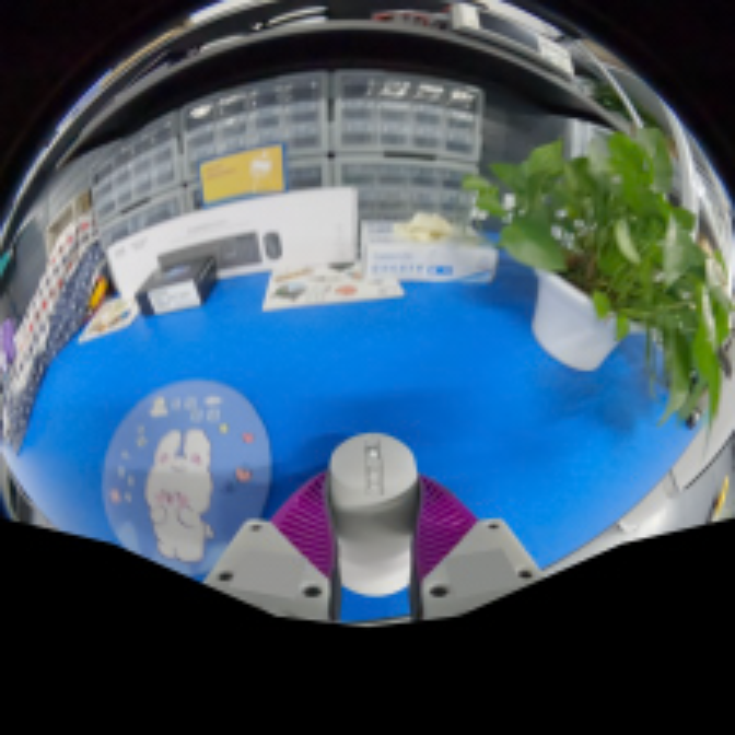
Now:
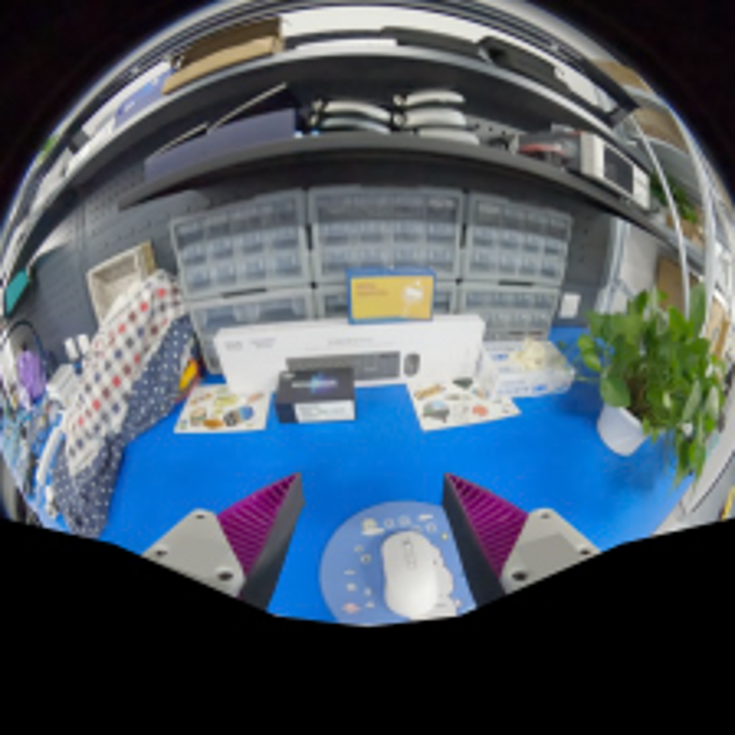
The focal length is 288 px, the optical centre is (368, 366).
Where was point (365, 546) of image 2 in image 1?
[146, 427]
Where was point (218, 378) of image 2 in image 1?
[121, 293]
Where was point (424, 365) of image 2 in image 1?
[287, 245]
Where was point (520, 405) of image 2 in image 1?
[408, 288]
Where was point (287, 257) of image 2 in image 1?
[164, 166]
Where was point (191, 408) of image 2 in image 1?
[95, 320]
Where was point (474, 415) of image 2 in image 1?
[335, 294]
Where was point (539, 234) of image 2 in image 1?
[435, 104]
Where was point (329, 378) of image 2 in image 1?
[185, 266]
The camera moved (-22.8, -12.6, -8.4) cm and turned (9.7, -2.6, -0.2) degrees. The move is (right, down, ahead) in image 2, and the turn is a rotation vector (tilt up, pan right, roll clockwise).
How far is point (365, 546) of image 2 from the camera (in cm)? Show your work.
Match in image 1: (146, 427)
Lens distortion: too large to triangulate
Depth by eye ≈ 31.6 cm
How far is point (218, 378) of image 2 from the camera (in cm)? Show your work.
Match in image 1: (121, 293)
Lens distortion: too large to triangulate
Depth by eye ≈ 61.5 cm
